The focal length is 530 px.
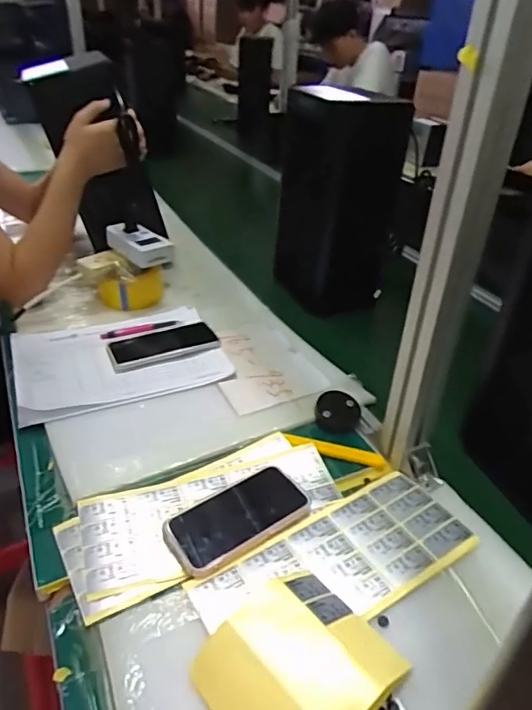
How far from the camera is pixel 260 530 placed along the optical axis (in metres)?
0.55

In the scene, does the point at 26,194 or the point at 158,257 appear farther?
the point at 26,194

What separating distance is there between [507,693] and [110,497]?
411mm

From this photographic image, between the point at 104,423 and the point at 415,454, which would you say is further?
the point at 104,423

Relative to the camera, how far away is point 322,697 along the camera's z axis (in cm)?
39.6

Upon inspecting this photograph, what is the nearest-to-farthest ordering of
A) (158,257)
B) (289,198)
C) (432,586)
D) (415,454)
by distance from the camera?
1. (432,586)
2. (415,454)
3. (158,257)
4. (289,198)

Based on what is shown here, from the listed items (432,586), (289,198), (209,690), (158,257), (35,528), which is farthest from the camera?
(289,198)

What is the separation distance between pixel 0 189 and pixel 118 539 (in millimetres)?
892

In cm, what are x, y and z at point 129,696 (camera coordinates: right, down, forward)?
(-11.0, 27.4, 42.8)

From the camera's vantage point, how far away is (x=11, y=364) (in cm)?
76.3

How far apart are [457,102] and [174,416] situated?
474 mm

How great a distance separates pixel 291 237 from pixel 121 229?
41.3 cm

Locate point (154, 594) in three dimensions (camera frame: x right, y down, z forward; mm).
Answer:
(-104, 223, 497)

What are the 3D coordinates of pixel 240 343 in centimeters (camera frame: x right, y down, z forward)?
(-4.1, -1.8, 84.5)

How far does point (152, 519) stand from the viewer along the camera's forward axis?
0.56 m

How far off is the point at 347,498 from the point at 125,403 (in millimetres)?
314

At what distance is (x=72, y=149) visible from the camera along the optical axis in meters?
0.92

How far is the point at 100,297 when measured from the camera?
38.35 inches

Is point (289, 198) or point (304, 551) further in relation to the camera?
point (289, 198)

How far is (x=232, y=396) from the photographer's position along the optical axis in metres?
0.72

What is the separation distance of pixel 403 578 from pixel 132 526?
277mm

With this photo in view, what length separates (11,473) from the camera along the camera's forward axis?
152.5 centimetres

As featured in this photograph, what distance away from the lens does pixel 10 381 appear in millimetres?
716
